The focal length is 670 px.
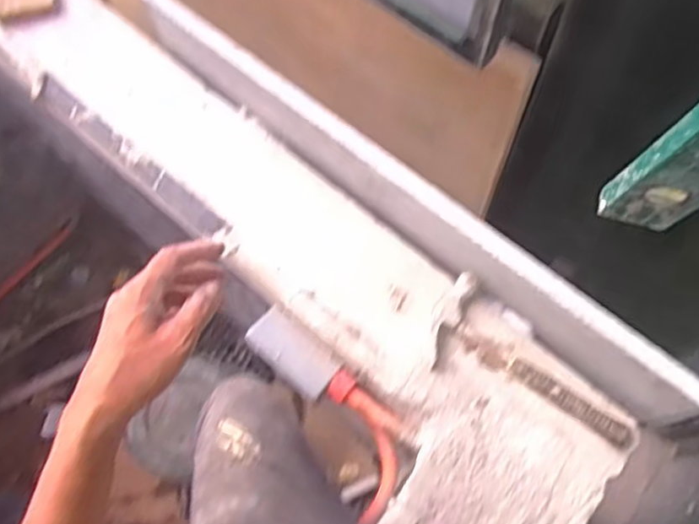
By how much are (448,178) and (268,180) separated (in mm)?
318

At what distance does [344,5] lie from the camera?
37.49 inches

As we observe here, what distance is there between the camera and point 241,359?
1828 millimetres

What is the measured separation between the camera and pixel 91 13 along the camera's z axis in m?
0.911

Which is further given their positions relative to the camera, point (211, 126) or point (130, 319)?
point (211, 126)

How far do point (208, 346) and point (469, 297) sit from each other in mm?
1149

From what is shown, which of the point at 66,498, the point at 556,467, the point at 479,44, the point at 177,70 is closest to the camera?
the point at 66,498

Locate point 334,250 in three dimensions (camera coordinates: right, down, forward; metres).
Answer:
(-0.018, -0.014, 0.803)

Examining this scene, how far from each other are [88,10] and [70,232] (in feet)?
4.299

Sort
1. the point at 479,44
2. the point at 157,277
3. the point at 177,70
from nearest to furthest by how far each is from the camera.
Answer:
the point at 157,277 < the point at 479,44 < the point at 177,70

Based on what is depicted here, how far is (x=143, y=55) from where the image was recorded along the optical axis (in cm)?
91.2

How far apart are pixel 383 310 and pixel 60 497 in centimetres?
40.7

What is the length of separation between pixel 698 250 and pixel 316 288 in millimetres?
1001

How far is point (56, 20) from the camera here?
0.925 m

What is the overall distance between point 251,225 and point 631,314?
3.334ft

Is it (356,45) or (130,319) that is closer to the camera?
(130,319)

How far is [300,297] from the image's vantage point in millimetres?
773

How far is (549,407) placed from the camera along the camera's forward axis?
721 mm

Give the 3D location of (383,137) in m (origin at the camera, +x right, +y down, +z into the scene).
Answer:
(0.055, -0.202, 1.080)

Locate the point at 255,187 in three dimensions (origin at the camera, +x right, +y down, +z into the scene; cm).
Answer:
(-11.9, -9.4, 84.5)

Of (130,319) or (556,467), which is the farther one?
(556,467)

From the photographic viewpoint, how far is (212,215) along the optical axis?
2.714 ft

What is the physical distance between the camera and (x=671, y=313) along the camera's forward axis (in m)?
1.468
